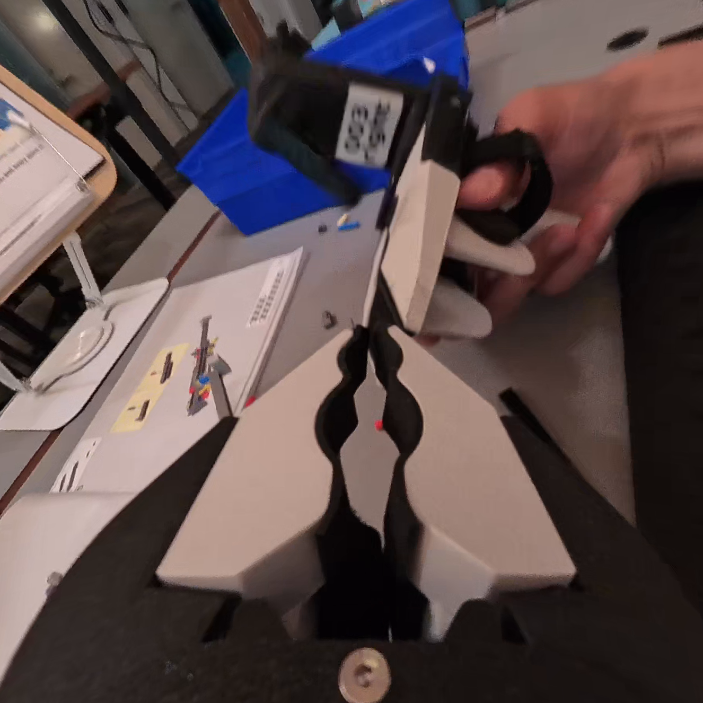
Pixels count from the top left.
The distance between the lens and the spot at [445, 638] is 5.2 centimetres.
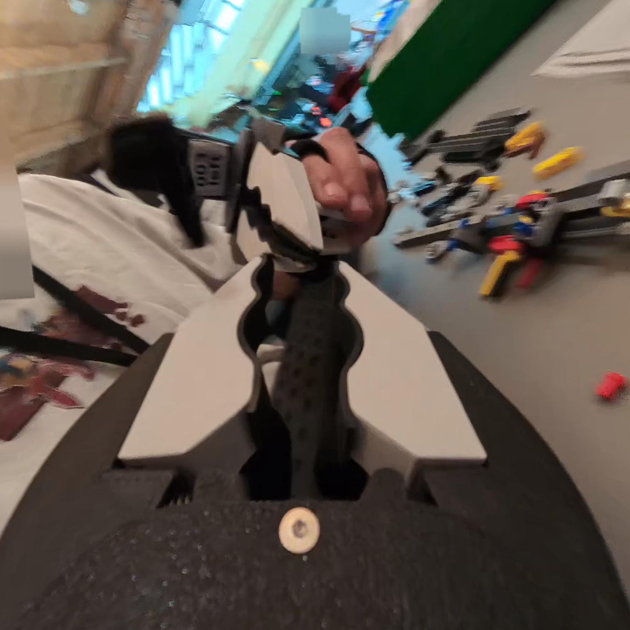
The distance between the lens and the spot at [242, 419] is 7.1 centimetres.
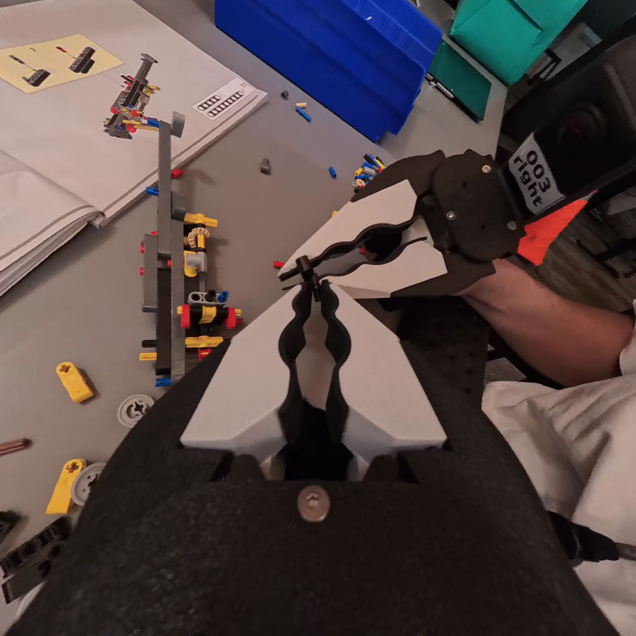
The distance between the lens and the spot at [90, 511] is 5.2 centimetres.
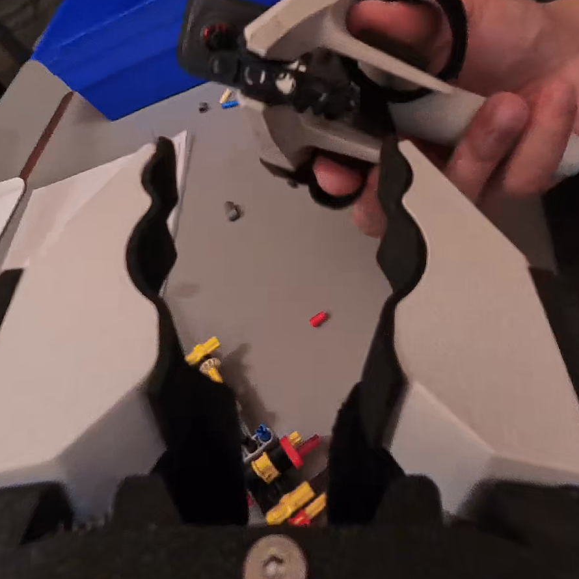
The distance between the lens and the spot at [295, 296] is 32.9 centimetres.
